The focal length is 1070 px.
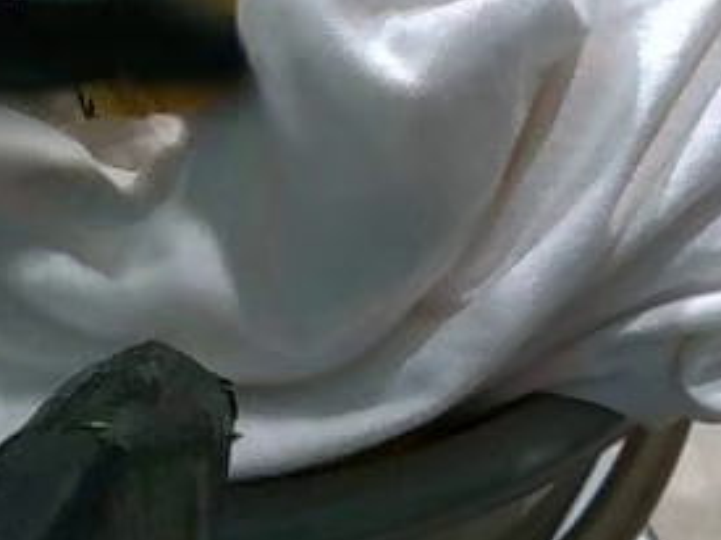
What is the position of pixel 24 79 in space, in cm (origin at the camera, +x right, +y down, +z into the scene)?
(-5.4, -3.0, 18.7)

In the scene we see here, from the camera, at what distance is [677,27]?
21.1 centimetres

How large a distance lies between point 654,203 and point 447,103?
0.158 feet

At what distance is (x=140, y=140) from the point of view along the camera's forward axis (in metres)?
0.197

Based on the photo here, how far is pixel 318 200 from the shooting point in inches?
7.38

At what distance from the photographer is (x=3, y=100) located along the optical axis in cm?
19.1

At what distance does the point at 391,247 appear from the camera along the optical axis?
18.6cm

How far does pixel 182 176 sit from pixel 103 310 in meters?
0.028

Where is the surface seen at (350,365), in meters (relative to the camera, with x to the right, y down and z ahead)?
(-0.002, 0.018, 0.196)

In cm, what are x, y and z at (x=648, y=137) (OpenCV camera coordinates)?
(5.6, -2.5, 20.4)

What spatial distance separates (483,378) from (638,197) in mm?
46

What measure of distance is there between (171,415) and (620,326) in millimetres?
138

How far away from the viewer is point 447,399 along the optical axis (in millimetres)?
199

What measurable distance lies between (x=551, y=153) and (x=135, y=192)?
7.4 centimetres

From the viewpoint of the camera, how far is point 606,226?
0.201m

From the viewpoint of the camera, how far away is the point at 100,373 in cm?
9.5

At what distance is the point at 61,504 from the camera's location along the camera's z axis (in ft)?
0.229

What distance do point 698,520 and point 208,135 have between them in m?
0.740
